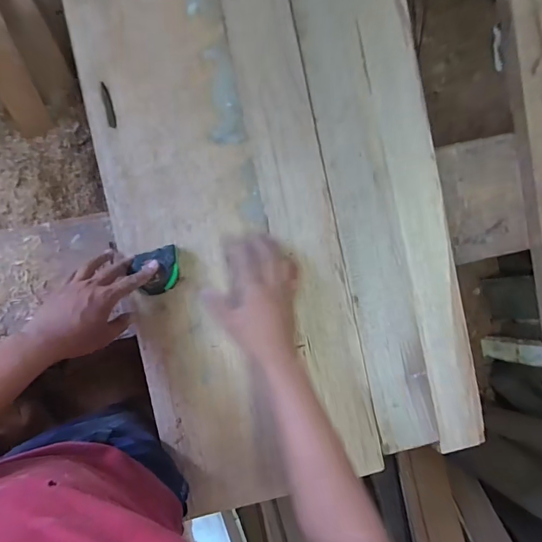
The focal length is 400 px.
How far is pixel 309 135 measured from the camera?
2.109 feet

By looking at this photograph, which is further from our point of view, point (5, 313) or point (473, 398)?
point (473, 398)

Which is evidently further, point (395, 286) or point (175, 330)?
point (395, 286)

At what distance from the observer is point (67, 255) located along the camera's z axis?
599 millimetres

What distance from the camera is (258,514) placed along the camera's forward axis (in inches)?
49.80

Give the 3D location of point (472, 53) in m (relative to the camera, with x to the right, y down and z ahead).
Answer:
(0.597, -0.654, 1.310)

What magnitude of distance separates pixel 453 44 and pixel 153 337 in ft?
4.246

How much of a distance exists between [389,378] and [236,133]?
454 mm

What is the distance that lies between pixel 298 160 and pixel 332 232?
0.125 meters

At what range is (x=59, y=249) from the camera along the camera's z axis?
59.6cm

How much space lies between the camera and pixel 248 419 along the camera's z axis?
2.014ft

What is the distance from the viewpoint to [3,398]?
0.354m

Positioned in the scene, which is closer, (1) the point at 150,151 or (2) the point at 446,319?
(1) the point at 150,151

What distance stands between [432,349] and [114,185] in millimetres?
558

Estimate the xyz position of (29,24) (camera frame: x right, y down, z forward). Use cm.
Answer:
(-50.2, -51.1, 79.9)

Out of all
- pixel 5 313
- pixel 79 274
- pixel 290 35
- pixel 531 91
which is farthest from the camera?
pixel 531 91

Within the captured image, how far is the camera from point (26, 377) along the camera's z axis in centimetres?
37.6

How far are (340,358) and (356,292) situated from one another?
106mm

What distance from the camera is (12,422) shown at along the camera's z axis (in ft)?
3.433

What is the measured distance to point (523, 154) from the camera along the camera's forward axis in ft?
2.392

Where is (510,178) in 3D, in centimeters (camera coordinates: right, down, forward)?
(39.7, -15.4, 73.2)

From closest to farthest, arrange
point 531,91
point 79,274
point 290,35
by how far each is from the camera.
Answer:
point 79,274 < point 290,35 < point 531,91

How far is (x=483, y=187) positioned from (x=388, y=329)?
0.292m
